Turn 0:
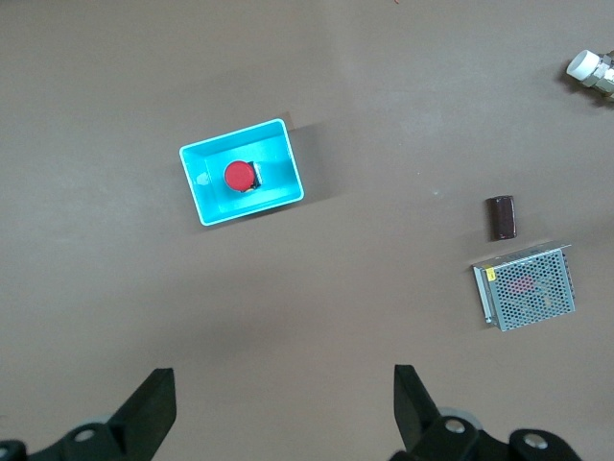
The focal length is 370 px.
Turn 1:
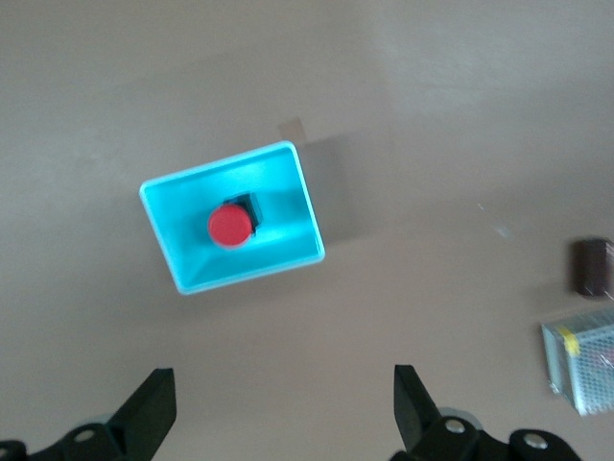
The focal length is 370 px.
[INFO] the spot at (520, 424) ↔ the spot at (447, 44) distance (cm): 45.7
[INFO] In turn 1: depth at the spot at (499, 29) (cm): 34.9
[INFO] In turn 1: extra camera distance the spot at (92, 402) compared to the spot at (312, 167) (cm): 8.7
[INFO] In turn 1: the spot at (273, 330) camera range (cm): 44.0
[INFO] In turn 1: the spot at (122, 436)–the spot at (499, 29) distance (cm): 42.1
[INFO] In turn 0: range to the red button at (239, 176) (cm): 47.8
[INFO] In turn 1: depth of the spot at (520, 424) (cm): 46.6
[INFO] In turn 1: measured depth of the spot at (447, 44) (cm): 35.3
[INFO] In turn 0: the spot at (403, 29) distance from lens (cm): 52.3
